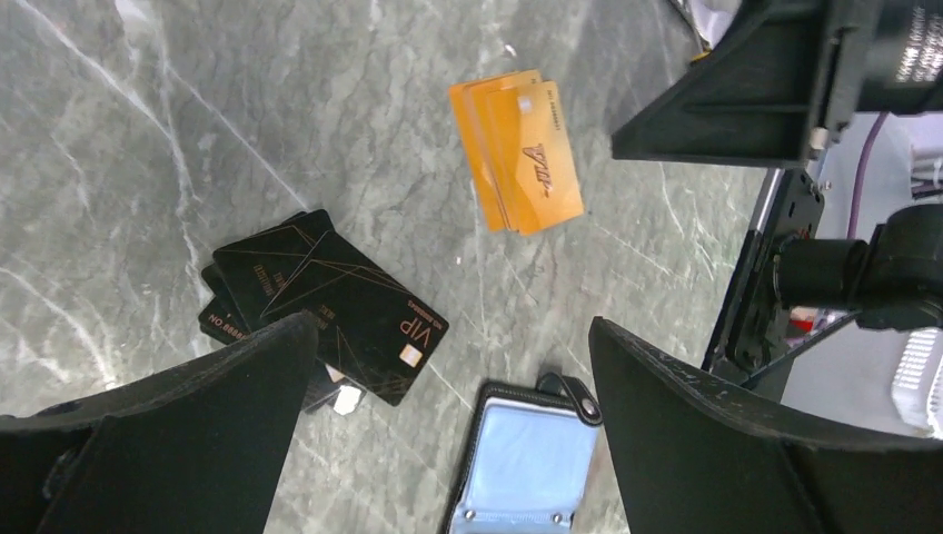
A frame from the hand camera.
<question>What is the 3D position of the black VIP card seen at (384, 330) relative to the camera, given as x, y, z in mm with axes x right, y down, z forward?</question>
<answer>(-44, 31, 249)</answer>
